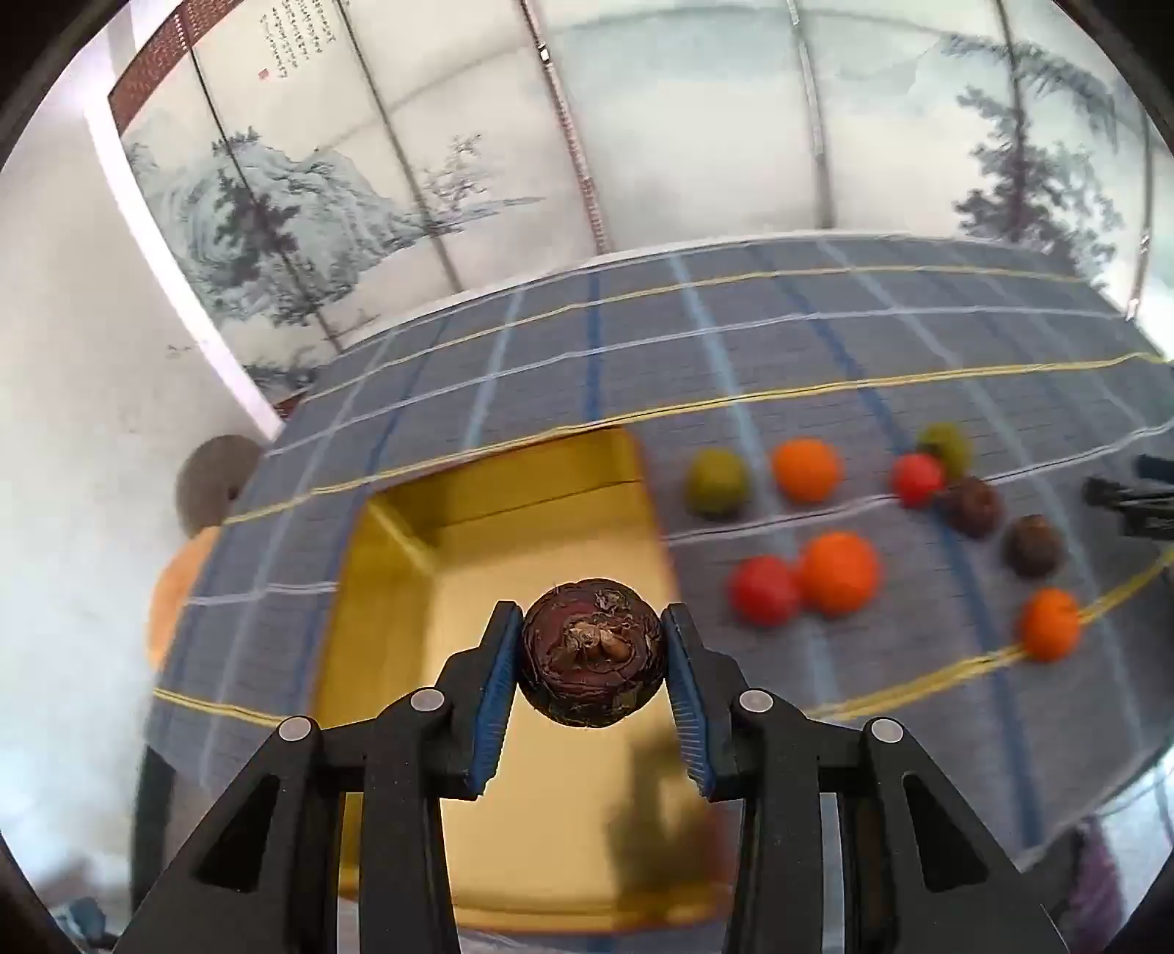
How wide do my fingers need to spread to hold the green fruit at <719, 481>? 3.4 centimetres
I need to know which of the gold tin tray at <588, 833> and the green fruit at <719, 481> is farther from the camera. the green fruit
